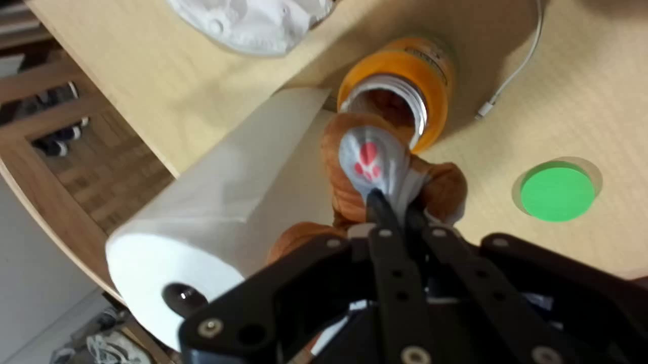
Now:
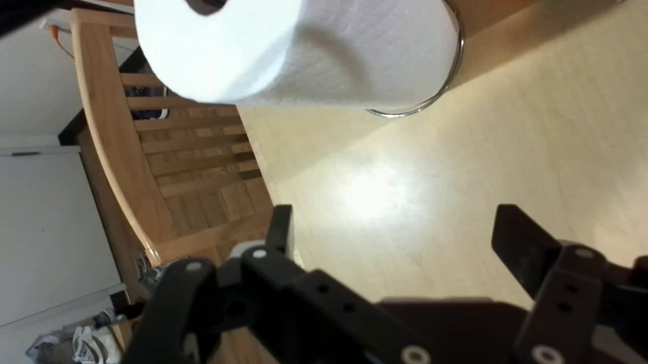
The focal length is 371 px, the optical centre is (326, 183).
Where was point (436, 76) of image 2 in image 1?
hidden
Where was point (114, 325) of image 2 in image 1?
[123, 328]
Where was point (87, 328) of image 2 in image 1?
[98, 337]
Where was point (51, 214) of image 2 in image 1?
[7, 242]
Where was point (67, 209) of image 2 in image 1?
[21, 231]
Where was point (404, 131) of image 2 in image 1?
hidden
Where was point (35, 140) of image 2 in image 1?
out of view
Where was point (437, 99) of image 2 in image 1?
hidden
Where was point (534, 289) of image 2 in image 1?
on the gripper
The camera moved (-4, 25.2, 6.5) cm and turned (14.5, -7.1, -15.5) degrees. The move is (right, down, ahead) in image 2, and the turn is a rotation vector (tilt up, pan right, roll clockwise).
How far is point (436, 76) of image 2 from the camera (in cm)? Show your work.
Match in image 1: hidden, so can't triangulate
Estimated depth: about 37.9 cm
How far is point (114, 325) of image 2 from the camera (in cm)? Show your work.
Match in image 1: (123, 328)
Lens distortion: small
Corrected for the turn = (123, 328) rotated by (-14.5, 7.1, 15.5) degrees = (114, 374)
Disparity in y = 374 - 325 = 49 px
Pixels from centre = 374 - 183 = 191 px
Depth = (focal length * move down - pixels from centre * move ahead) / disparity = (371 * 25.2 - 191 * 6.5) / 49 = (9349.2 - 1241.5) / 49 = 8107.7 / 49 = 165.5 cm
